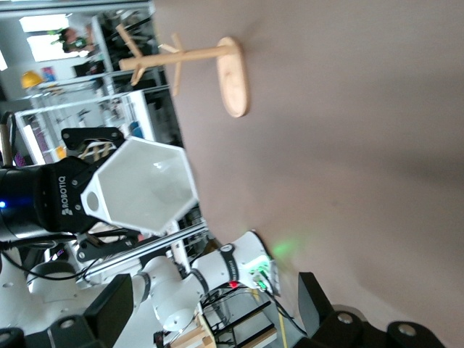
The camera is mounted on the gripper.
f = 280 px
### How far sideways must you move the gripper to be aligned with the clean hexagon at (146, 185)?
Options: right by 2.3 inches | left by 2.3 inches
left by 2.3 inches

### Suppose you drive the end effector forward by 4.6 inches. Would you still come up short of the clean hexagon at (146, 185)?
Options: Yes | No
No

### Gripper-frame vertical error to the clean hexagon at (146, 185)?
Options: up by 1.7 inches | down by 1.7 inches
up by 1.7 inches

